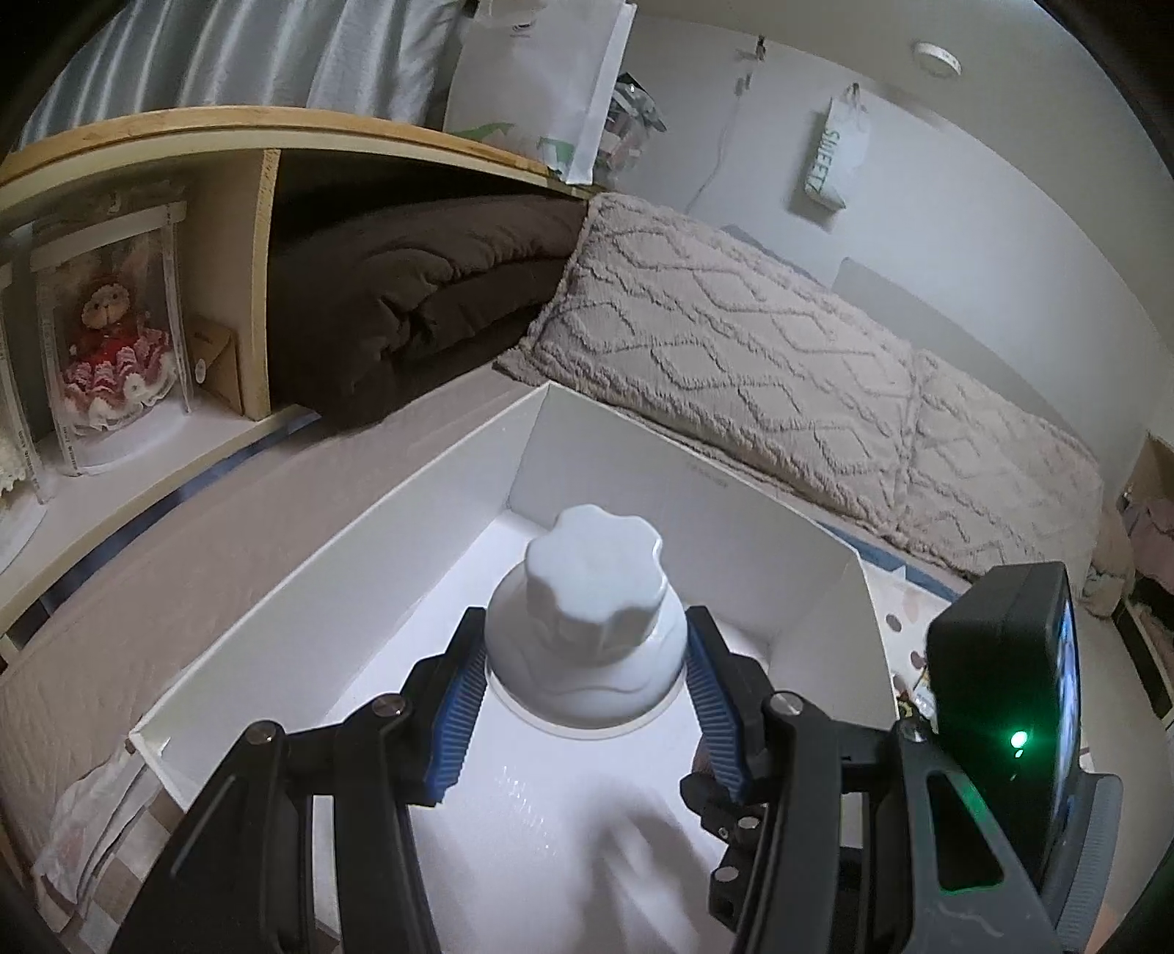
Is the white bottle too wide for a parallel gripper with a 2 cm stroke? -> Yes.
Express, in the camera's frame, the shift needed to bring the white bottle at x=585, y=624 to the location of the white box at x=548, y=823: left/right, up/down, forward/back. Measure in centimeters. A rough figure will do. Count right and up and forward as positive. -> -2, -14, +11
